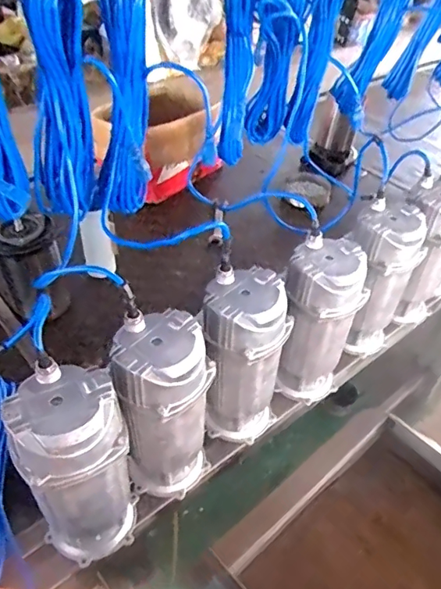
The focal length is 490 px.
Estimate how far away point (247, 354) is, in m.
0.731
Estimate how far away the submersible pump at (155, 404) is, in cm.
71.3
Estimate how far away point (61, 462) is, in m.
0.585
